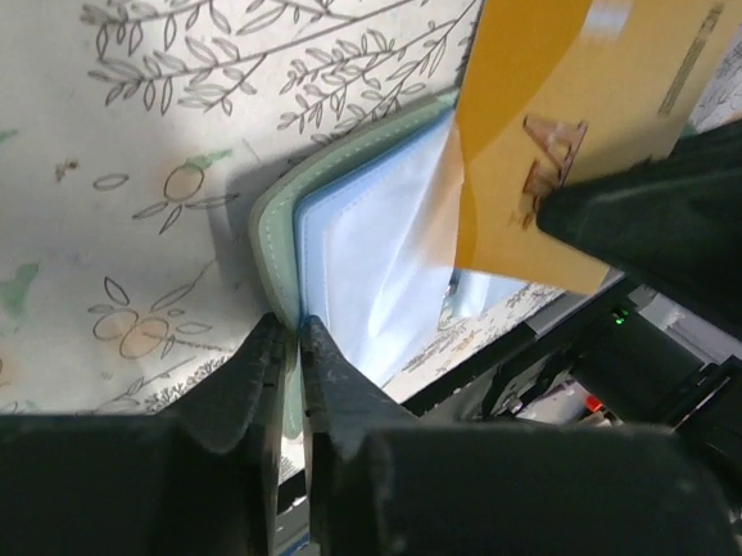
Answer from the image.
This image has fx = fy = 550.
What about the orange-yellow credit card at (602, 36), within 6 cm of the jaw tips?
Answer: no
